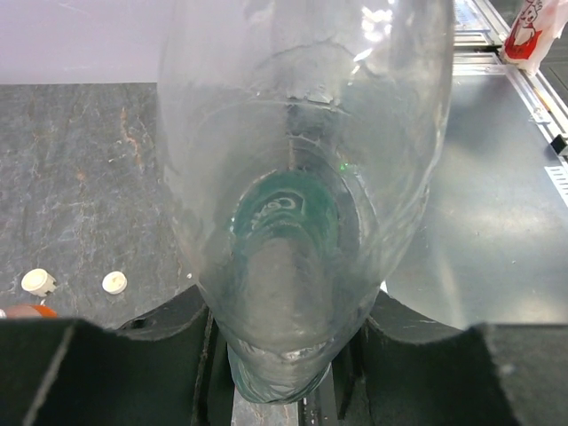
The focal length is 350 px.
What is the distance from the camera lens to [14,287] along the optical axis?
1.612 ft

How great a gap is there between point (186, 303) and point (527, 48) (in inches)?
37.67

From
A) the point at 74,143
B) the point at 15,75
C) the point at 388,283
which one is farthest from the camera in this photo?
the point at 15,75

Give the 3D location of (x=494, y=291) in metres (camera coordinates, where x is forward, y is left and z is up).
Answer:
(0.496, -0.296, -0.111)

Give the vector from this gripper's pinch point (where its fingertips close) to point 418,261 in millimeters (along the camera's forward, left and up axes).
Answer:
(372, -196, -52)

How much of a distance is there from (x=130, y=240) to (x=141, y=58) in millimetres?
447

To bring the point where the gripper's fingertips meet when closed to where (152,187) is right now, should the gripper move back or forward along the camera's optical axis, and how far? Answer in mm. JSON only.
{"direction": "forward", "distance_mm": 447}

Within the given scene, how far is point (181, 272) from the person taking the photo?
509 millimetres

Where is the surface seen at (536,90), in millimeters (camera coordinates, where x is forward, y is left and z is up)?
(761, -548, 273)

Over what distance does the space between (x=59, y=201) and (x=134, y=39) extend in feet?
1.248

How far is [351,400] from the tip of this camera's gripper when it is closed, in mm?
71

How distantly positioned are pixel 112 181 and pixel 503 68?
88.4 centimetres

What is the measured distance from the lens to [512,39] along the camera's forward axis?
779 mm

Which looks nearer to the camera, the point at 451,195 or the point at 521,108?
the point at 451,195

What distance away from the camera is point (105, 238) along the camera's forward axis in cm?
53.9

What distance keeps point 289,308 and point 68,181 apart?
674mm

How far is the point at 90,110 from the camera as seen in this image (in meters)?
0.707

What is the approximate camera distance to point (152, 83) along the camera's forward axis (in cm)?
76.0

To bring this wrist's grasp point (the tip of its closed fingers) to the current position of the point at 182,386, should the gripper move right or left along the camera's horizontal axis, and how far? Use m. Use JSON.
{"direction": "left", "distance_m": 0.017}

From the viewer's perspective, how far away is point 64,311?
0.474 meters

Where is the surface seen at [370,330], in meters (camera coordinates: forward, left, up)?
(0.070, -0.017, -0.024)

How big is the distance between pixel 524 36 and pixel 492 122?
0.229 metres

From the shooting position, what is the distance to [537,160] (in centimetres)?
64.4

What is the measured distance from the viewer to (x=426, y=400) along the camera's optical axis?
0.048m

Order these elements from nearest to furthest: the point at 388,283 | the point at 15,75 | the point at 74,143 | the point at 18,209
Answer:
the point at 388,283 → the point at 18,209 → the point at 74,143 → the point at 15,75

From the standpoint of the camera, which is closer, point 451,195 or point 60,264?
point 60,264

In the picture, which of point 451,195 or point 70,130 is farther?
point 70,130
